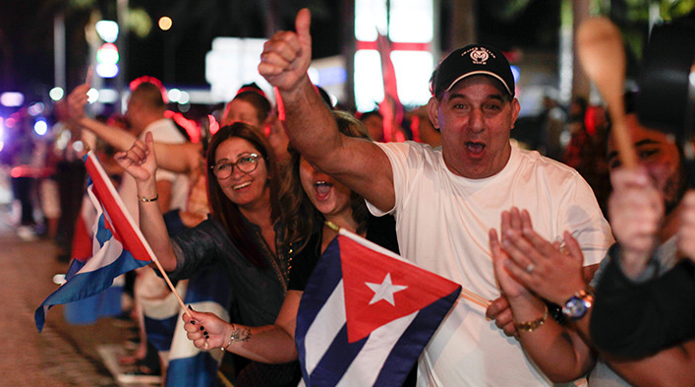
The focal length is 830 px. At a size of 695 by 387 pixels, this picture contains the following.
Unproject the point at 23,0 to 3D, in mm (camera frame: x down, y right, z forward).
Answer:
(-2051, -3453, 8889)

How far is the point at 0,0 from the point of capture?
7.43 metres

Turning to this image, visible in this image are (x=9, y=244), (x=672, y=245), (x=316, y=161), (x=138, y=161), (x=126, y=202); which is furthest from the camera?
(x=9, y=244)

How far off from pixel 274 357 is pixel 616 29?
2145mm

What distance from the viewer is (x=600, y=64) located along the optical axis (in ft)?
6.39

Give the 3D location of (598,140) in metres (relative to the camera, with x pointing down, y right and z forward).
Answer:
(-0.50, 2.35, 7.80)

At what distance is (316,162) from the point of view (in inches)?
110

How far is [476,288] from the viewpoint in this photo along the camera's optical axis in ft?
9.72

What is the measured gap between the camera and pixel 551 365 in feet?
8.72

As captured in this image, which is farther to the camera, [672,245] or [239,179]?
[239,179]

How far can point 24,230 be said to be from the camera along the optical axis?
18241 mm

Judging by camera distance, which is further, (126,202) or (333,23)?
(333,23)

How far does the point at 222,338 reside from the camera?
3464mm

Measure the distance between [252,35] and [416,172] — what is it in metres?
65.4

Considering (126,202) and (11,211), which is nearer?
(126,202)

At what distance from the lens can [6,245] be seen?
15.7 metres

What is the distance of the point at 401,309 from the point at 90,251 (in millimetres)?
4374

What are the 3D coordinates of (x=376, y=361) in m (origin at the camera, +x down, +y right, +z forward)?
(0.62, 0.11, 3.10)

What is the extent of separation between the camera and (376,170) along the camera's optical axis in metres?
2.98

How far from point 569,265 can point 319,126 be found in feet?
2.96

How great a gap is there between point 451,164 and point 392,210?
288 millimetres

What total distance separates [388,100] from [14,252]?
375 inches

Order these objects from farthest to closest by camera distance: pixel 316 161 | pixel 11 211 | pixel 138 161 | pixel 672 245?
pixel 11 211 > pixel 138 161 > pixel 316 161 > pixel 672 245
